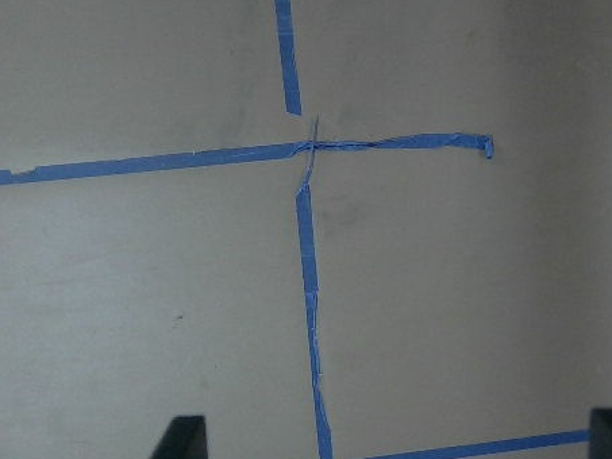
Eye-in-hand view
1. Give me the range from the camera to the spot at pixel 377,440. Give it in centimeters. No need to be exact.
about 47 cm
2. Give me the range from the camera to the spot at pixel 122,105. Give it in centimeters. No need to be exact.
about 42 cm
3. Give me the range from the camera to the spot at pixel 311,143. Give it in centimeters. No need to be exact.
about 42 cm
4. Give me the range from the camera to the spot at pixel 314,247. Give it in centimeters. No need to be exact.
about 44 cm
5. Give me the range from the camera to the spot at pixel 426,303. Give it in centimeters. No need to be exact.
about 45 cm
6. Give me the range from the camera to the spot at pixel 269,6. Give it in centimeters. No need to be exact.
about 40 cm
